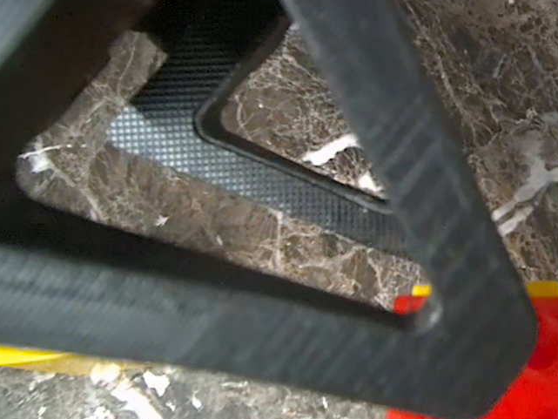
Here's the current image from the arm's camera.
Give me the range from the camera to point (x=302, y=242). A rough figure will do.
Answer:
216 millimeters
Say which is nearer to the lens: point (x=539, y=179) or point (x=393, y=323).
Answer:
Point (x=393, y=323)
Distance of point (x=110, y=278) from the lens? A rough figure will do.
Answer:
65 millimeters
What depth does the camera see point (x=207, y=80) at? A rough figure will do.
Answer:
141 millimeters
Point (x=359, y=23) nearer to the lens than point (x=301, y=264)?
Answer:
Yes
